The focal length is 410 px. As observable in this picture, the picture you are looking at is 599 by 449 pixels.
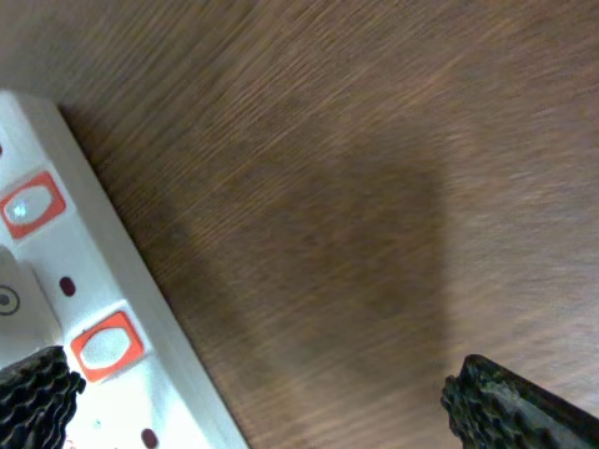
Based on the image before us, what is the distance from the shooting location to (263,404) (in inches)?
5.37

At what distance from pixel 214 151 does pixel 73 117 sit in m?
0.065

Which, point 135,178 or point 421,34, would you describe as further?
point 135,178

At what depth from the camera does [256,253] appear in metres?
0.133

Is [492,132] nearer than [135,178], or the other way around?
[492,132]

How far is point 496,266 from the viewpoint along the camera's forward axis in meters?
0.113

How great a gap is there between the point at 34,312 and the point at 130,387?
0.121ft

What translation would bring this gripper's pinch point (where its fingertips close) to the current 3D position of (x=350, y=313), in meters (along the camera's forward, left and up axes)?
(0.031, -0.023, 0.007)

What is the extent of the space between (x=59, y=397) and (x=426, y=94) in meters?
0.119

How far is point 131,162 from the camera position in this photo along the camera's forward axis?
145 mm

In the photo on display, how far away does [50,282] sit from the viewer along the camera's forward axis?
0.127 metres

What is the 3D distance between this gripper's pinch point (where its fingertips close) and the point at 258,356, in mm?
42

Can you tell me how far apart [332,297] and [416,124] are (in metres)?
0.057

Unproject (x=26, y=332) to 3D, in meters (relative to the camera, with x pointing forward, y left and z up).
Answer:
(0.108, 0.077, -0.031)

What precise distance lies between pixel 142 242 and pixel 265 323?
55mm

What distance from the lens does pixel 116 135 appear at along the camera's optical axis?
0.480 ft

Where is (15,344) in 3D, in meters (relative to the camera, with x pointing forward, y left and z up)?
(0.104, 0.078, -0.033)

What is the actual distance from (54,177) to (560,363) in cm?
16.0

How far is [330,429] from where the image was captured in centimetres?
13.0

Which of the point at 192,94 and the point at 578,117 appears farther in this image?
the point at 192,94

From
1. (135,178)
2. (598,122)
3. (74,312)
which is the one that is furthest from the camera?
(135,178)

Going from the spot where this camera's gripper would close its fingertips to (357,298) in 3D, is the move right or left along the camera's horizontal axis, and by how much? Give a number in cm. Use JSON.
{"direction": "right", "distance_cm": 2.5}

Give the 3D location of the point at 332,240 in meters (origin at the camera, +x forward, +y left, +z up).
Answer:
(0.126, -0.010, -0.005)

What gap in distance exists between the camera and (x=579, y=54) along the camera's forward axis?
104mm

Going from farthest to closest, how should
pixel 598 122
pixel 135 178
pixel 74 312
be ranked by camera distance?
pixel 135 178, pixel 74 312, pixel 598 122

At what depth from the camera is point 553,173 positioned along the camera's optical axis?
107 mm

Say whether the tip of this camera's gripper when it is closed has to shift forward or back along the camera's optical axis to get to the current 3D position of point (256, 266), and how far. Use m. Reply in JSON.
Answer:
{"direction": "forward", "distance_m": 0.039}
